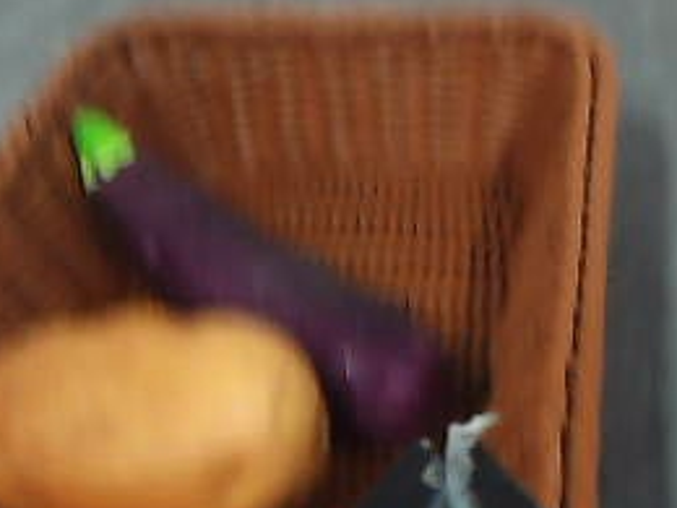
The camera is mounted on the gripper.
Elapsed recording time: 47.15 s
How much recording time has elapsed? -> The elapsed recording time is 47.15 seconds.
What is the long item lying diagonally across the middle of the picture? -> A purple eggplant.
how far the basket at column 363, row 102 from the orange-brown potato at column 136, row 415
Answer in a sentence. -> I'd say 190 millimetres.
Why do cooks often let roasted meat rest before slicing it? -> Resting helps the meat keep more of its juices when it is cut.
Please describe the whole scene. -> A brown woven basket sits on a grey surface. Inside it is a long purple eggplant with a green top, and a rounded orange-brown item that looks like a potato is at the lower left. Part of a dark object with a pale grey tip, probably the gripper, shows at the bottom edge.
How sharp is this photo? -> The photo is quite blurry, with soft edges on everything in view.
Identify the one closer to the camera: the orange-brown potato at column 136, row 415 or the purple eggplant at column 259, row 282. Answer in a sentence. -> That would be the orange-brown potato.
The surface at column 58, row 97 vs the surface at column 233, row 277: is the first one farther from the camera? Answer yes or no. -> yes
